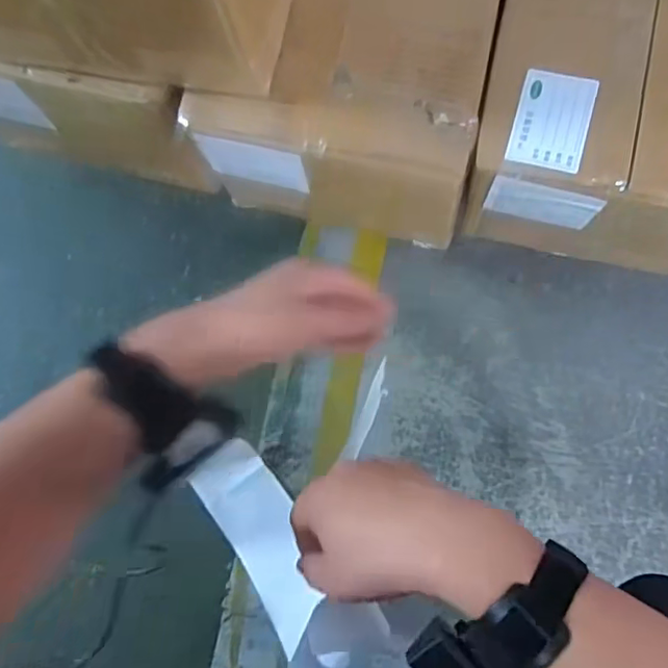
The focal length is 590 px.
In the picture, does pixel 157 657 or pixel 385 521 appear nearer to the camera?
pixel 385 521

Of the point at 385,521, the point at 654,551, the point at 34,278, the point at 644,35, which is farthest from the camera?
the point at 34,278

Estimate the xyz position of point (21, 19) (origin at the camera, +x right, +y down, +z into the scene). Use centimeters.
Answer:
(-18.9, -19.3, 39.3)

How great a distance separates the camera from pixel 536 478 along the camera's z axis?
650 mm

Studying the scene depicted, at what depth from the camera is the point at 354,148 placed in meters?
0.409

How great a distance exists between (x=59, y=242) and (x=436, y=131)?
0.531m

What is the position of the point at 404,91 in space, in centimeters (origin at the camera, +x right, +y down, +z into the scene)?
(5.1, -16.9, 41.4)

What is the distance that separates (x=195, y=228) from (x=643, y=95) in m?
0.512

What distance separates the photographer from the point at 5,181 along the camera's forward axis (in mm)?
755

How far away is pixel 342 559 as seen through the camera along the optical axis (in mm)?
331

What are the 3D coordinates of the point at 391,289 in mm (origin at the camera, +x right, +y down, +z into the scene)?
(72, -51, 698)

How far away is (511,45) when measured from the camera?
414mm

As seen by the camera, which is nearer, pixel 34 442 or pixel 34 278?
pixel 34 442

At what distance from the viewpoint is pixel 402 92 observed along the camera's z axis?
0.413 m

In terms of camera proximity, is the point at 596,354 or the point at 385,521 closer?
the point at 385,521

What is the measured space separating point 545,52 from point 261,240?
0.396 meters

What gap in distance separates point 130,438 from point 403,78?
30.1 cm

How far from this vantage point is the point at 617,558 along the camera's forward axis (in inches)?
24.45

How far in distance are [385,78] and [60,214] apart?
0.500 metres

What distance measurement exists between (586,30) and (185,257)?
19.70 inches

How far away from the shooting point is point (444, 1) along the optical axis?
42.3cm

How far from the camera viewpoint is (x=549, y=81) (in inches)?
15.81

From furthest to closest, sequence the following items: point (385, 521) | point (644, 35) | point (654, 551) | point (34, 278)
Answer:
point (34, 278) → point (654, 551) → point (644, 35) → point (385, 521)
